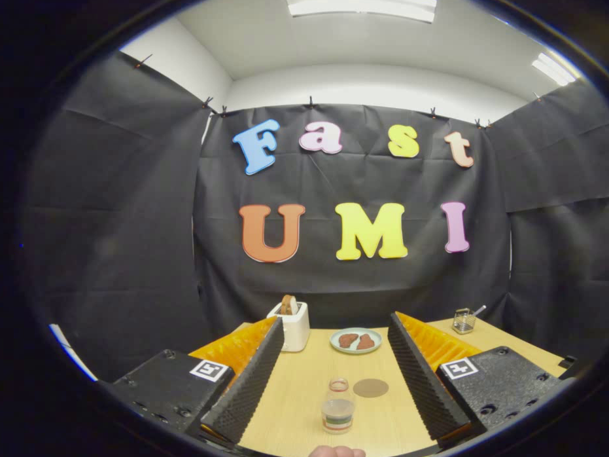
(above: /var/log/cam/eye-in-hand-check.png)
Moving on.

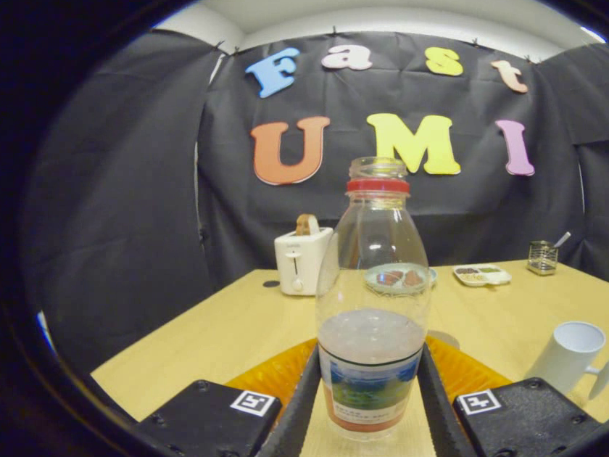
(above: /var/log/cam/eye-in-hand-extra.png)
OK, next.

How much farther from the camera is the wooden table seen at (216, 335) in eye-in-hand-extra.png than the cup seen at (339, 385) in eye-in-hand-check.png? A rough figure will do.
6 inches
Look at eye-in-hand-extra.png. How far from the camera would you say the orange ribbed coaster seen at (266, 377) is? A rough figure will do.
4 inches
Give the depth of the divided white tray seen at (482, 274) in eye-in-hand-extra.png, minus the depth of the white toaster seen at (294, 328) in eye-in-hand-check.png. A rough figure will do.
-5 inches
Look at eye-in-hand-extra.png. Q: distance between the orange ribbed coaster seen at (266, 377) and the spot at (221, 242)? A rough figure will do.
36 inches
